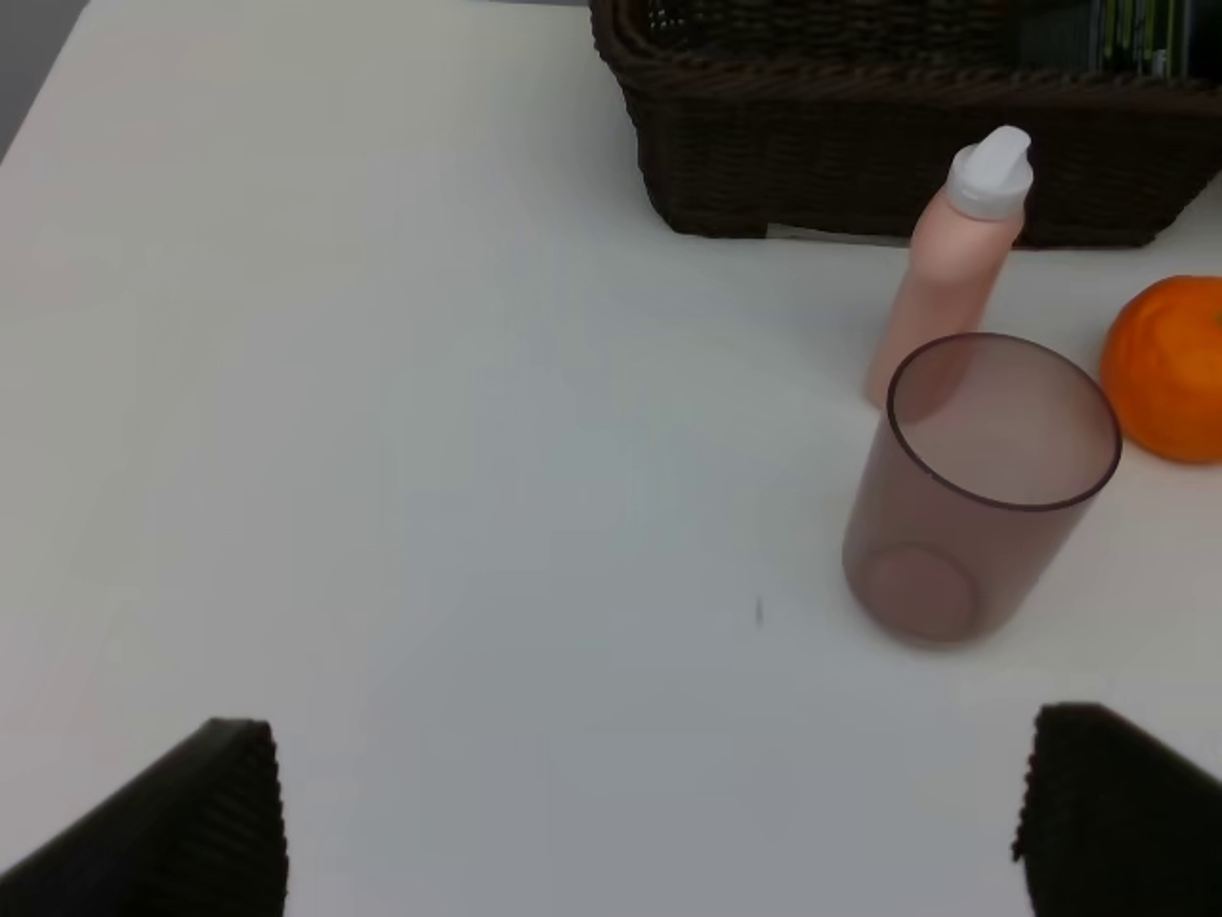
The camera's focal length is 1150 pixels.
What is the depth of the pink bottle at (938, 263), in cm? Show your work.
Actual size ≈ 3.2 cm
Endpoints: (909, 251), (992, 286)
Size in the image = sqrt((992 - 909)^2 + (286 - 251)^2) = 90 px
Distance from the camera = focal length * actual size / size in the image = 1150 * 3.2 / 90 = 40.9 cm
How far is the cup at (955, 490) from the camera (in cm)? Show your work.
Actual size ≈ 10.7 cm
Endpoints: (869, 611), (1054, 353)
Size in the image = sqrt((1054 - 869)^2 + (611 - 353)^2) = 317 px
Distance from the camera = focal length * actual size / size in the image = 1150 * 10.7 / 317 = 38.8 cm
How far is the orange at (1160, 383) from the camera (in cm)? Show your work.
Actual size ≈ 6.8 cm
Endpoints: (1160, 281), (1160, 455)
Size in the image = 455 - 281 = 174 px
Distance from the camera = focal length * actual size / size in the image = 1150 * 6.8 / 174 = 44.9 cm
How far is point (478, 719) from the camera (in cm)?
38.7
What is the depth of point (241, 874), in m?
0.111
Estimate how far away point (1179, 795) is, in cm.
9.7
